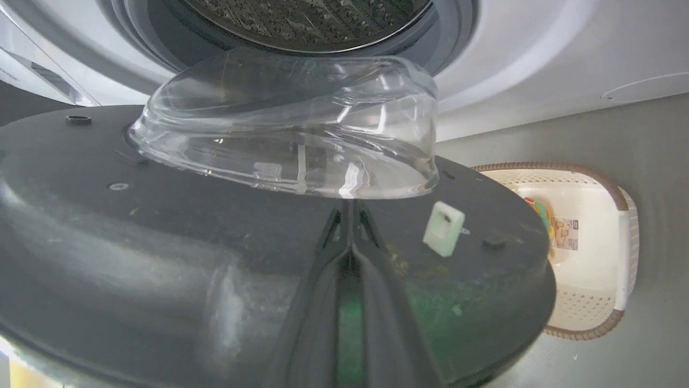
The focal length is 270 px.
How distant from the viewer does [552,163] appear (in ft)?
1.203

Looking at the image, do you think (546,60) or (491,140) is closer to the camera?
(546,60)

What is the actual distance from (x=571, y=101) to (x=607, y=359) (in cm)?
41.7

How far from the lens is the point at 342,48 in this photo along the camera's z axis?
43.9 centimetres

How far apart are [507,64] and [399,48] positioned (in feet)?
0.456

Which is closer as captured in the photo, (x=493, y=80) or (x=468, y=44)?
(x=468, y=44)

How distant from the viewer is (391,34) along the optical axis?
37.5cm

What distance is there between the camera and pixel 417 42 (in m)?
0.302

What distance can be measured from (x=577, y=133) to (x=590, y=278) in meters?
0.244

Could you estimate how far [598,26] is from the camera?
183 millimetres

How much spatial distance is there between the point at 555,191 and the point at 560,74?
0.895ft

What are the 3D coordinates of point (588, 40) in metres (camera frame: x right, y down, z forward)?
(0.197, -0.121, 0.201)

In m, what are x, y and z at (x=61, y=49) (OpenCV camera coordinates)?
(-0.281, -0.142, 0.247)

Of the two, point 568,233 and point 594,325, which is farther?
point 568,233

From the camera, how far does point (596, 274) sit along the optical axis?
40.9cm

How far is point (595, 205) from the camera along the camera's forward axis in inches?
16.18

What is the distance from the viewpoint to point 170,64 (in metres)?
0.305
